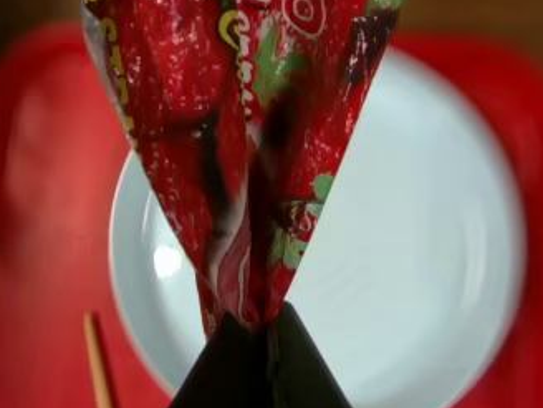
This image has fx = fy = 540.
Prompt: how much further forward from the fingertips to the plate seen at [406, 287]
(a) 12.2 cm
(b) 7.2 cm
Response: (a) 12.2 cm

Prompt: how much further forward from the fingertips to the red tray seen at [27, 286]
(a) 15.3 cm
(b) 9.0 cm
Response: (a) 15.3 cm

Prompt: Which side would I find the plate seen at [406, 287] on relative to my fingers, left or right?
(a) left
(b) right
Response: (b) right

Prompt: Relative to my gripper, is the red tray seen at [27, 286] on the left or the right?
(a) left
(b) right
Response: (a) left

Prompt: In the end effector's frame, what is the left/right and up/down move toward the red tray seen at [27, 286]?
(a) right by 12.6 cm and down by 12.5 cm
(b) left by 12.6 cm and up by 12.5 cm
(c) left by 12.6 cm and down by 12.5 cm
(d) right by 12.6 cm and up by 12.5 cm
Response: (c) left by 12.6 cm and down by 12.5 cm

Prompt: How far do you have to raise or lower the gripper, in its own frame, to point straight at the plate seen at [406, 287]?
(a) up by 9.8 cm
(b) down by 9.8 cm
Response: (b) down by 9.8 cm

